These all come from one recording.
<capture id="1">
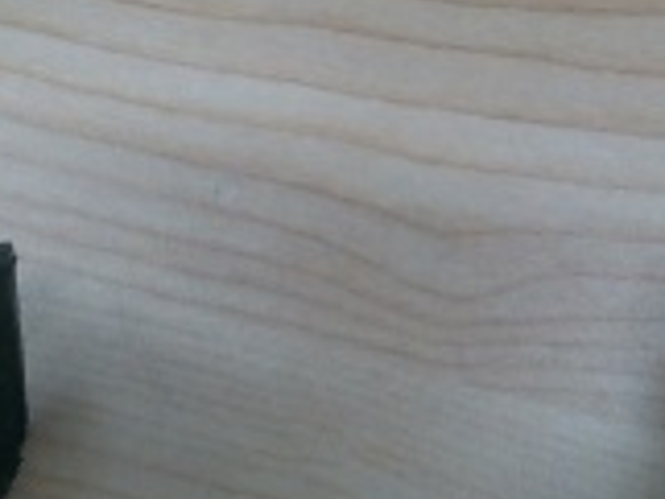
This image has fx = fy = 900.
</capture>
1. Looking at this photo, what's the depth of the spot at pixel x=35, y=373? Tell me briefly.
It's roughly 10 cm from the lens.
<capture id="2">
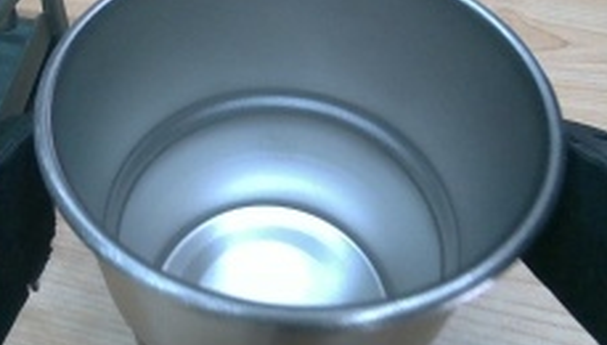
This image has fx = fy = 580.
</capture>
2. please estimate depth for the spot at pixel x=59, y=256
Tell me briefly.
The depth is 16 cm.
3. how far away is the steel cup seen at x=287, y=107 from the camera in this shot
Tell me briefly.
12 cm, roughly.
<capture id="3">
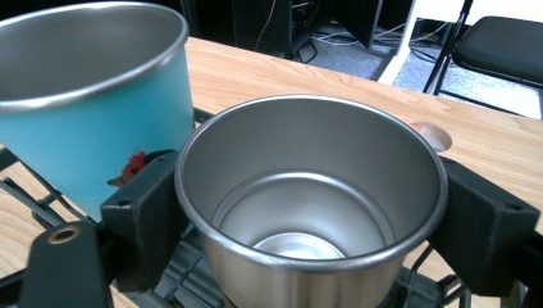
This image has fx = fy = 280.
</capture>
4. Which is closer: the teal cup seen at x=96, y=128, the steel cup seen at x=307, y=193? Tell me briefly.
I'd say the teal cup.
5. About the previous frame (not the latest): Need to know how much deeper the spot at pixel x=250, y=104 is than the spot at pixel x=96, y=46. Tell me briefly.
It's 3 cm farther away.
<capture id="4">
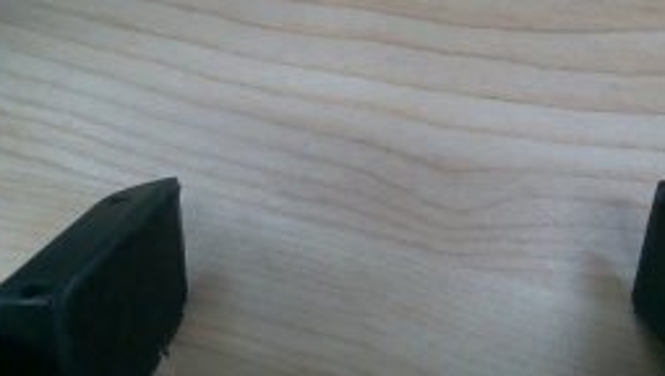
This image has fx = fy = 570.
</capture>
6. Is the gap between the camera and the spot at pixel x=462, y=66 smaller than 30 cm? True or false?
true
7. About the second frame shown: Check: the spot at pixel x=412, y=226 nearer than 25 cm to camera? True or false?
true
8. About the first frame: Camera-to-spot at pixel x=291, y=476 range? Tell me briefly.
Estimated at 10 cm.
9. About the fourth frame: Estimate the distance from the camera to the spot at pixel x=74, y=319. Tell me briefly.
Roughly 6 cm.
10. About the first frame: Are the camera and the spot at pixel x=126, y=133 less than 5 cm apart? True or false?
false
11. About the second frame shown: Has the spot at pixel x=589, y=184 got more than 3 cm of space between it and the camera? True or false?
true
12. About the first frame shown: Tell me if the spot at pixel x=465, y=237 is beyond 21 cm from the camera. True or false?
false
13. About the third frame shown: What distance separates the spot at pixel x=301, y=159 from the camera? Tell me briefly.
It's 12 cm away.
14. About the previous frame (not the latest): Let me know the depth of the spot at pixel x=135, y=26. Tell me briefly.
It's 14 cm away.
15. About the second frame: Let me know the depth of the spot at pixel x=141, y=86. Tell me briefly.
Close to 10 cm.
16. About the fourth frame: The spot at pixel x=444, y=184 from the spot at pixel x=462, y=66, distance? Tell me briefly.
About 3 cm apart.
